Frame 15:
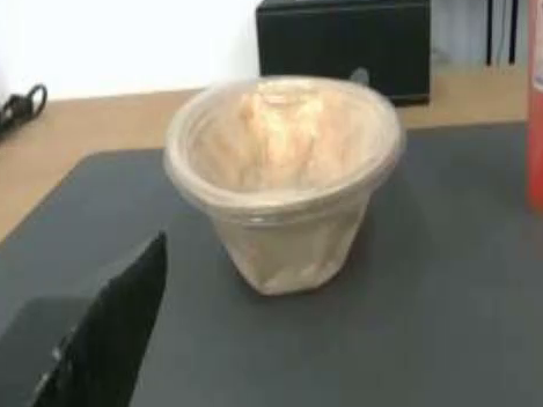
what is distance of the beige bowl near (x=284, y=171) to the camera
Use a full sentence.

Measured from the camera, the beige bowl near (x=284, y=171) is 0.443 m away.

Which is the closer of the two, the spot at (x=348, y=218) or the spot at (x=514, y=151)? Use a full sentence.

Comparing the spot at (x=348, y=218) and the spot at (x=514, y=151), the smaller distance from the camera belongs to the spot at (x=348, y=218).

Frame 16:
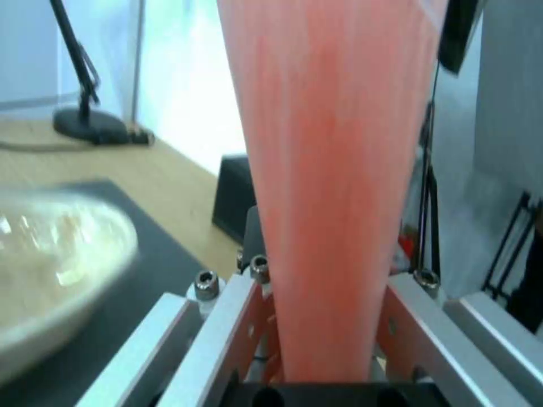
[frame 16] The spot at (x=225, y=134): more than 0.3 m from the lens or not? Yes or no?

yes

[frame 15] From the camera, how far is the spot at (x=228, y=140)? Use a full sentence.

The camera is separated from the spot at (x=228, y=140) by 0.429 m.

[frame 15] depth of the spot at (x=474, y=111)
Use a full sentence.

The estimated depth of the spot at (x=474, y=111) from the camera is 0.606 m.

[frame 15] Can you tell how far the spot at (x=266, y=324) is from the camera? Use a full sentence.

The estimated depth of the spot at (x=266, y=324) from the camera is 0.326 m.

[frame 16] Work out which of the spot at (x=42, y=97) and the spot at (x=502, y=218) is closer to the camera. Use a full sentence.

Of the spot at (x=42, y=97) and the spot at (x=502, y=218), the camera is closer to the spot at (x=42, y=97).

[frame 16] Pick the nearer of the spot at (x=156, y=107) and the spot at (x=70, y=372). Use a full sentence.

Of the two, the spot at (x=156, y=107) and the spot at (x=70, y=372), the one nearest the camera is the spot at (x=70, y=372).

